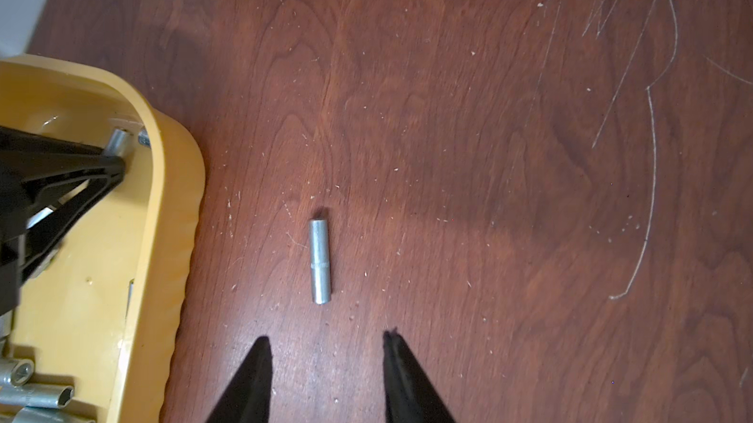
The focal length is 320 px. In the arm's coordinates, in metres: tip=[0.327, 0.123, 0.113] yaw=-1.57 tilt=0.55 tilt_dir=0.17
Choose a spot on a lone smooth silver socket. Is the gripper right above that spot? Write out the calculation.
Lone smooth silver socket: at (320, 262)
Going straight down, the gripper lands at: (354, 278)
Gap right in the picture ≈ -0.019 m
Gap up in the picture ≈ 0.010 m
Picture right, in the arm's axes = (cos(yaw), sin(yaw)) = (cos(-1.57), sin(-1.57)) = (0.001, -1.000)
Picture up, in the arm's axes = (-sin(yaw), cos(yaw)) = (1.000, 0.001)
Move = gap right · picture right + gap up · picture up = -0.019 · (0.001, -1.000) + 0.010 · (1.000, 0.001) = (0.010, 0.019) m
Target = tip + move = (0.327, 0.123) + (0.010, 0.019) = (0.337, 0.142) m
Length of the move = √(0.010² + 0.019²) = 0.021 m
Lined up (within 0.02 m)? 0.021 ≥ 0.02, so no
